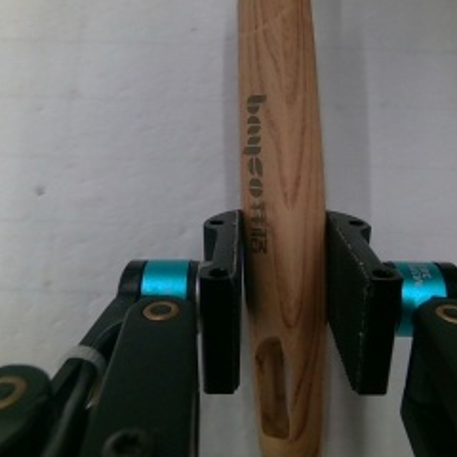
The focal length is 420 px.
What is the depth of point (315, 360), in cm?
8.4
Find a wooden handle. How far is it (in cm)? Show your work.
Position in the image: (280, 138)
Edge pixels: (247, 229), (325, 226)
Span in the image = √((325 − 247)² + (229 − 226)²) = 78 px
Physical span ≈ 1.6 cm
Depth = focal length × physical span / span in the image = 420 × 1.6 / 78 = 8.6 cm
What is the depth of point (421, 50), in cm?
13.1
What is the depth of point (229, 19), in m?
0.133
